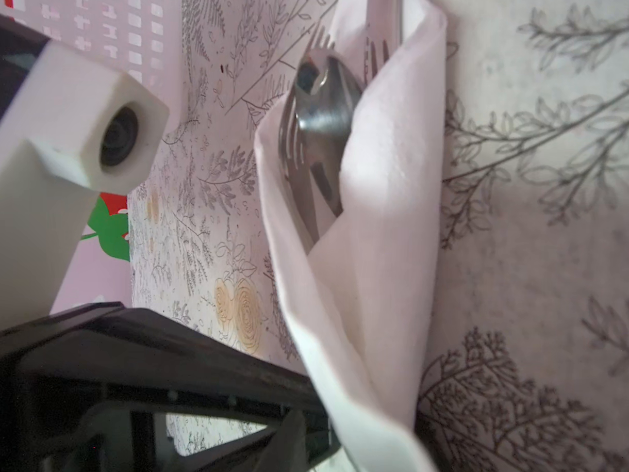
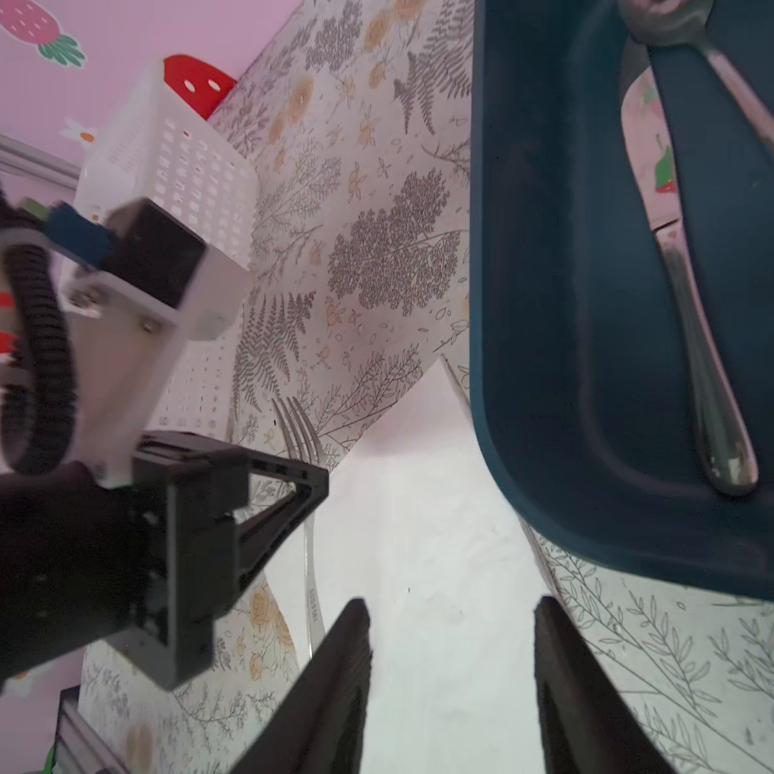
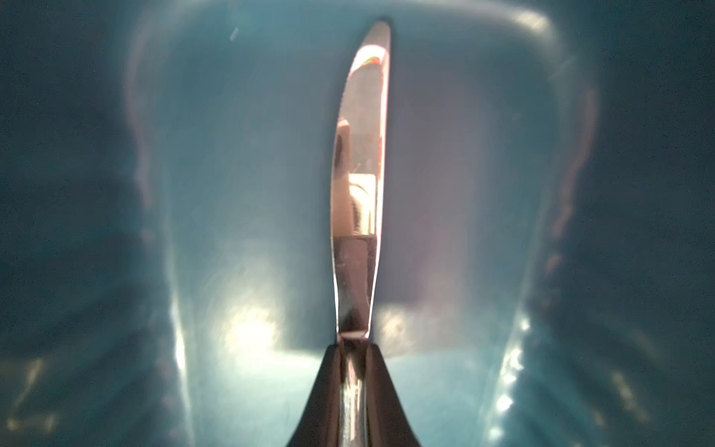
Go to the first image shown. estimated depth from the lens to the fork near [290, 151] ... 10.3 cm
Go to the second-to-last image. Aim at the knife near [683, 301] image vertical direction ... Up
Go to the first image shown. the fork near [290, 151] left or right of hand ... Left
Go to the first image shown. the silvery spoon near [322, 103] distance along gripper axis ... 3.7 cm
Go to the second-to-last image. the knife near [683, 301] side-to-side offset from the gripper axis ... 9.0 cm right
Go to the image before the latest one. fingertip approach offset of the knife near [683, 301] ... 9.7 cm
